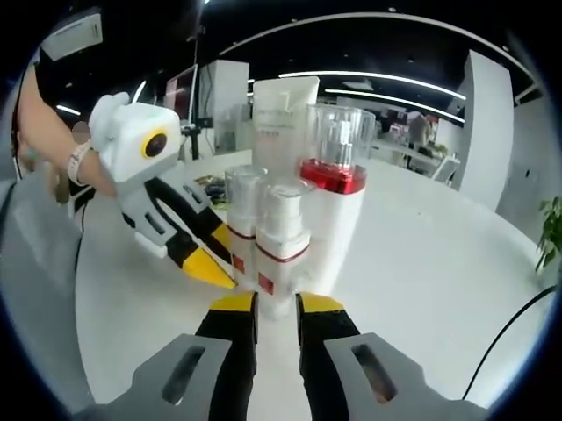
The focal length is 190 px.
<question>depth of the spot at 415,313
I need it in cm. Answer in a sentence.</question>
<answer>In camera coordinates, the spot at 415,313 has a depth of 13.7 cm.</answer>
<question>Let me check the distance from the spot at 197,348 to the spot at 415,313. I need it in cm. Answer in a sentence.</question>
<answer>The distance separating the spot at 197,348 and the spot at 415,313 is roughly 20.9 cm.</answer>
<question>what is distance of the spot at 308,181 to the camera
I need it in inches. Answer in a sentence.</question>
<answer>Along the camera's viewing axis, the spot at 308,181 is 4.3 in out.</answer>
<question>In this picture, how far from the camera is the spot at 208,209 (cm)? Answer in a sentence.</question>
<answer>The spot at 208,209 lies at roughly 17.5 cm from the camera.</answer>
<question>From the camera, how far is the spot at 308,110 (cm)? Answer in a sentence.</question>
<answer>In this image, the depth of the spot at 308,110 is roughly 10.8 cm.</answer>
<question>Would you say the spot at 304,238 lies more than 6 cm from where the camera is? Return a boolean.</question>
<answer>true</answer>
